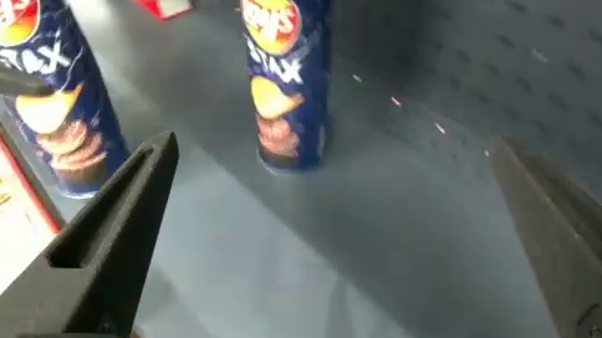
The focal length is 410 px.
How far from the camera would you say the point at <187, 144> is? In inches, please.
16.5 in
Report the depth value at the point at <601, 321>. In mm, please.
76 mm
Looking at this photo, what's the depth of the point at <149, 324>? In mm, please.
307 mm
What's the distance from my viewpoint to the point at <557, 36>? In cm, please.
25.8 cm
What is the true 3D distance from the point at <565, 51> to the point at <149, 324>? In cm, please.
34.8 cm
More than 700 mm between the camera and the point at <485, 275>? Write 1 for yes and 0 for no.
0
